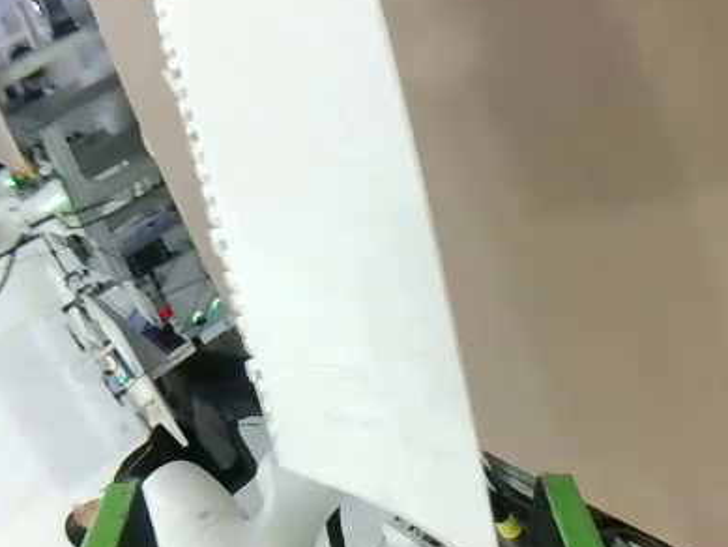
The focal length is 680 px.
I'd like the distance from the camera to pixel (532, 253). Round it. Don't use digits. Thirty-seven centimetres
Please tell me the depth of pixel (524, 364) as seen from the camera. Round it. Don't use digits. Forty-three centimetres
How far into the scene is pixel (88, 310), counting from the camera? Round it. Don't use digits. Two hundred forty-five centimetres
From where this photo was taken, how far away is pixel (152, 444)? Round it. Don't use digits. Two hundred fifty-four centimetres
